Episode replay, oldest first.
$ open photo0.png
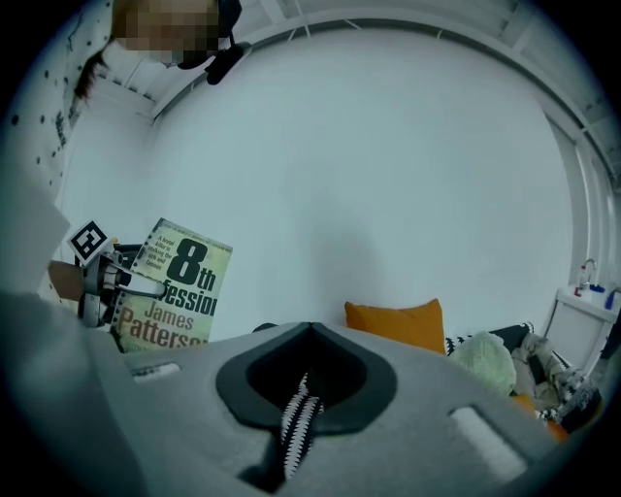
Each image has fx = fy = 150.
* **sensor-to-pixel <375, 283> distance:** 49 cm
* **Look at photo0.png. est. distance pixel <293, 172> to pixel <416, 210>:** 47 cm
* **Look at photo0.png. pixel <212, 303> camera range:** 22 cm
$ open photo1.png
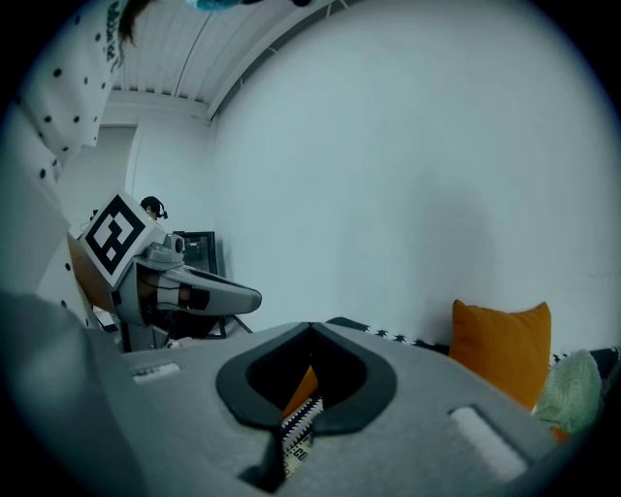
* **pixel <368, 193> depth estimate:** 45 cm
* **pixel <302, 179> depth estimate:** 61 cm
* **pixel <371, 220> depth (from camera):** 45 cm
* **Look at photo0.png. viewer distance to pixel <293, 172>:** 54 cm
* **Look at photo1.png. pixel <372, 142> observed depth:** 41 cm
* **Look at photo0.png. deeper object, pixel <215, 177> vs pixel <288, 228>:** pixel <215, 177>
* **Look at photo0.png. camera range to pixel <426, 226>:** 43 cm
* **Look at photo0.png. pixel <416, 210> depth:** 43 cm
